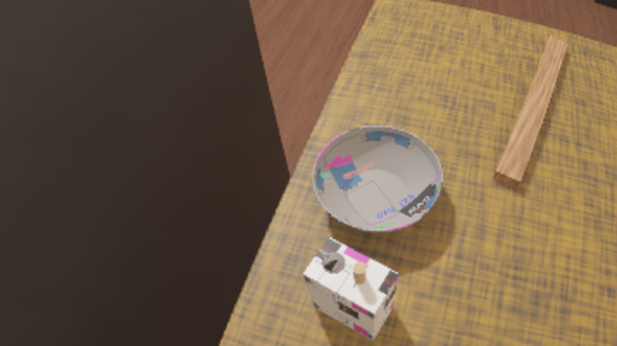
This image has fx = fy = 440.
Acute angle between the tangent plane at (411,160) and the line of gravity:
47°
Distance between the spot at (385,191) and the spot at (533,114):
21.1 centimetres
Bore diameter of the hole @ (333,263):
1.8 centimetres
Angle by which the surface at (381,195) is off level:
0°
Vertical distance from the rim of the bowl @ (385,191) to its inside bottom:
3.4 centimetres
